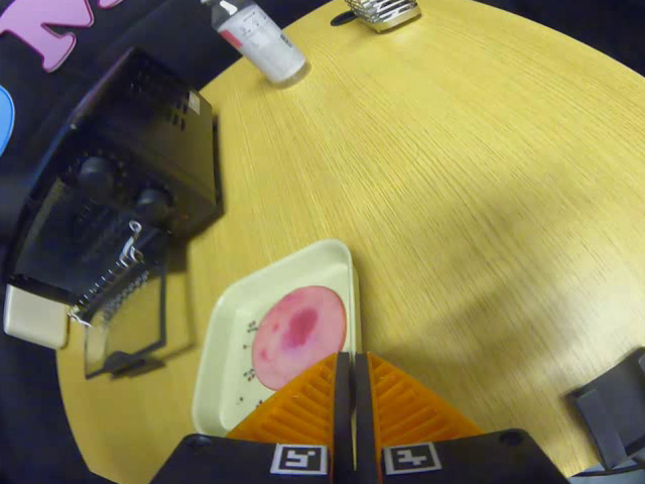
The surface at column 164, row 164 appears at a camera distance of 11.1 in.
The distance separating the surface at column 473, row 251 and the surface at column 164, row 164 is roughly 10.9 in.
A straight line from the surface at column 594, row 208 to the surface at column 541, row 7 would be 30.2 in long.
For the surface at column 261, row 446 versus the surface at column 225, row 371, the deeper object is the surface at column 225, row 371.
